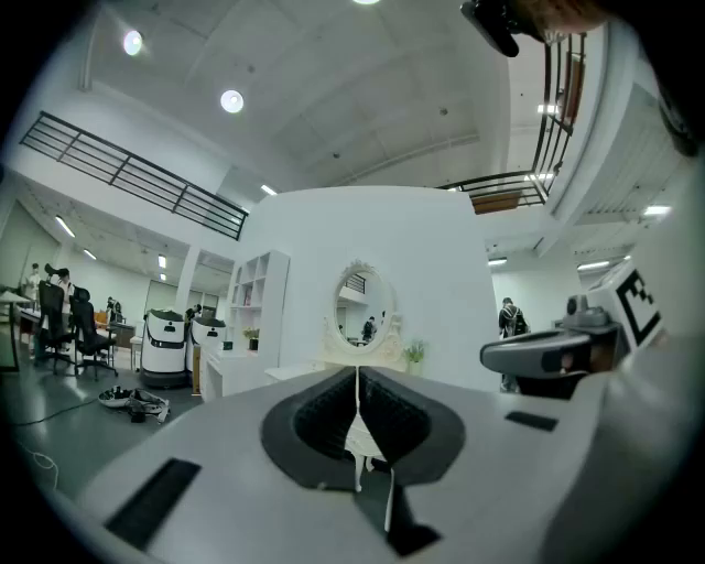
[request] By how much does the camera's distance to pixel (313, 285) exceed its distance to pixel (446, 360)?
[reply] 75.9 centimetres.
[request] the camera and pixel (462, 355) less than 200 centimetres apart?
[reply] Yes.
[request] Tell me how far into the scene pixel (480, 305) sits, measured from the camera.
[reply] 82.6 centimetres.
